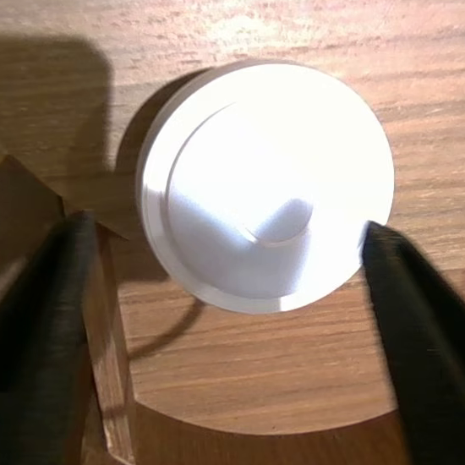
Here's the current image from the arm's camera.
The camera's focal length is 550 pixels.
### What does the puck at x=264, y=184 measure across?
~0.075 m

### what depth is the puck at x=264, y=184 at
~0.152 m

